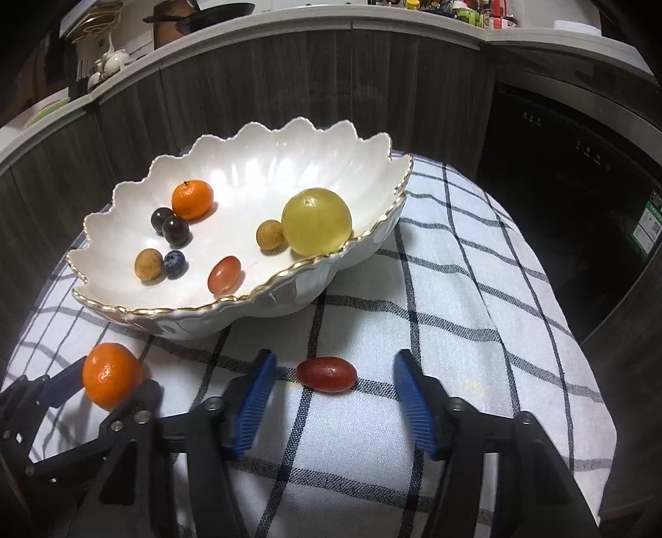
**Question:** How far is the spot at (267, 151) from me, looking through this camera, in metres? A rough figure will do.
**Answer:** 0.26 metres.

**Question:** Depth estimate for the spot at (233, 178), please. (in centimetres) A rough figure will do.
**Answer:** 27 centimetres.

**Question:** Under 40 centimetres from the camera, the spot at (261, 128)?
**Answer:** Yes.

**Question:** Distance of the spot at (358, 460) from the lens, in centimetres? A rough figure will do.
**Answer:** 10 centimetres.

